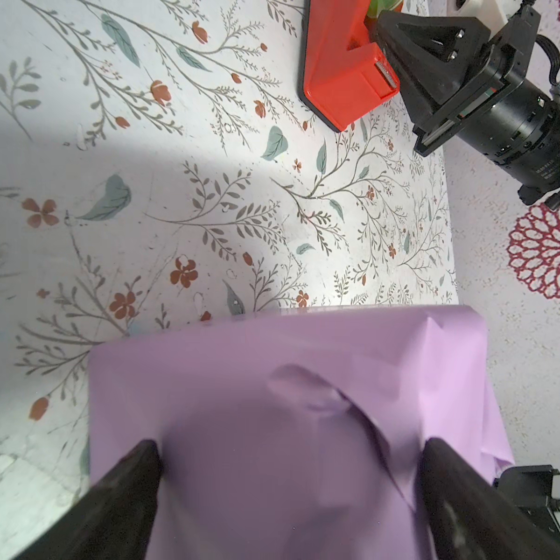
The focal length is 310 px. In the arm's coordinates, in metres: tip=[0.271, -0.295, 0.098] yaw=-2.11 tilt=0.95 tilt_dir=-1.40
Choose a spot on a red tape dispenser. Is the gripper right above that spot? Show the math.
Red tape dispenser: pixel (346, 80)
Spot straight below the gripper: (298, 454)
Error right in the picture ≈ 0.122 m
Error up in the picture ≈ 0.207 m
Picture right, in the arm's axes = (cos(yaw), sin(yaw)) = (cos(-2.11), sin(-2.11)) = (-0.513, -0.858)
Picture up, in the arm's axes = (-sin(yaw), cos(yaw)) = (0.858, -0.513)
Move = error right × picture right + error up × picture up = 0.122 × (-0.513, -0.858) + 0.207 × (0.858, -0.513) = (0.115, -0.211) m
New position = tip + move = (0.271, -0.295) + (0.115, -0.211) = (0.386, -0.506) m
Distance to move = √(0.115² + (-0.211)²) = 0.240 m
Lined up (within 0.02 m)? 0.240 ≥ 0.02, so no
